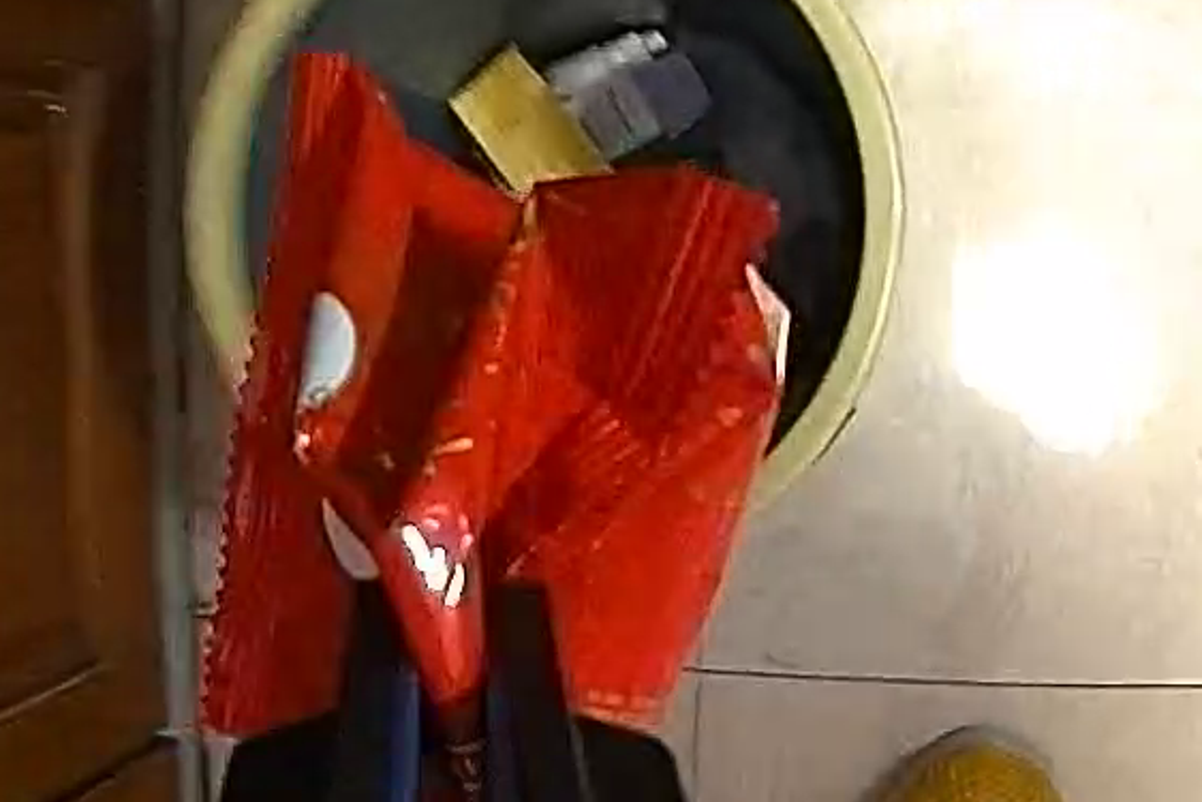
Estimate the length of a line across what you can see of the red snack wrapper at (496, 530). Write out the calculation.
Physical size: about 5.0 cm
Opposite edges: (234, 448), (712, 599)
Size in pixels = sqrt((712 - 234)^2 + (599 - 448)^2) = 501 px
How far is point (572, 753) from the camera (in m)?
0.095
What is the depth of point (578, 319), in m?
0.123
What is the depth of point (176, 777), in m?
0.696
